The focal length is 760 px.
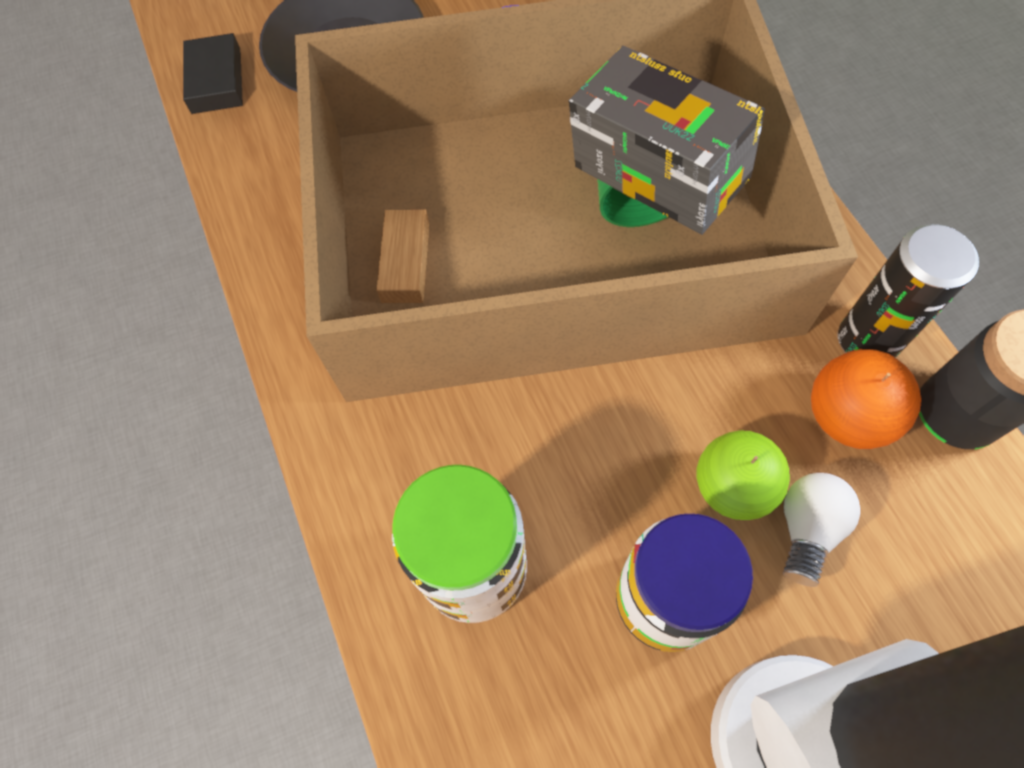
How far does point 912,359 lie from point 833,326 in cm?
6.9

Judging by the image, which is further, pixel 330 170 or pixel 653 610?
pixel 330 170

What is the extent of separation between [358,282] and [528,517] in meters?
0.267

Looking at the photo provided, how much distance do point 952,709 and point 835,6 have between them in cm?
204.8

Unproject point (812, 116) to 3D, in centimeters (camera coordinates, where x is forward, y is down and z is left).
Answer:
(174.9, -61.4, -68.9)

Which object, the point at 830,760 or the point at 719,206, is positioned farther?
the point at 719,206

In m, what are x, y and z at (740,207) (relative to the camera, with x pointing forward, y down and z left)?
(0.714, -0.165, -0.214)

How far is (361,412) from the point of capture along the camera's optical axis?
645 millimetres

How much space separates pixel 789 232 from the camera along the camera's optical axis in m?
0.638

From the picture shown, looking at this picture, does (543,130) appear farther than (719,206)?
Yes

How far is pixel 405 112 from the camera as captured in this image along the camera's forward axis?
29.48 inches

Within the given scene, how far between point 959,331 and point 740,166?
1.178 m

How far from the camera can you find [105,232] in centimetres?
168.7

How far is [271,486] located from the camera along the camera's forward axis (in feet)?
4.695

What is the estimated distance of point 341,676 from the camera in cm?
128.8

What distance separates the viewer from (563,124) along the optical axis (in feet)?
2.502

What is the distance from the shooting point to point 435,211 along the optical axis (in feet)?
2.377
